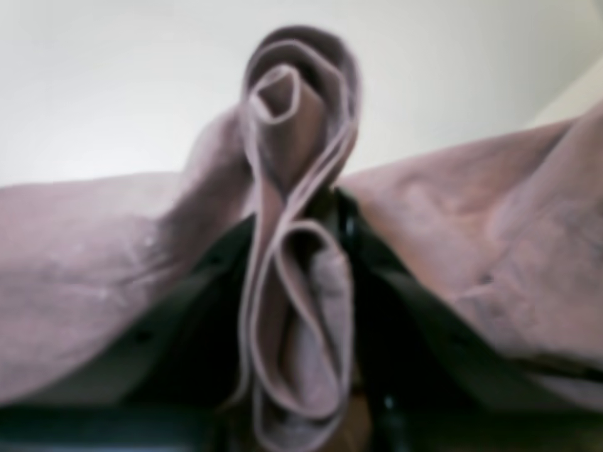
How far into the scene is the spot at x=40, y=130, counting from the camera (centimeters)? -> 17.4 cm
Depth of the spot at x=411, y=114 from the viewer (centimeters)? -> 21.9 cm
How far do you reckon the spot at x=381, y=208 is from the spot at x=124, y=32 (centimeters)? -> 17.9 cm
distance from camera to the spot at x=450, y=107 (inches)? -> 8.9 in
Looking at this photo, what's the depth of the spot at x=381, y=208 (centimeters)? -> 17.6 cm
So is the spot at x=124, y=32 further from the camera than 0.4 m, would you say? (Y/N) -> N
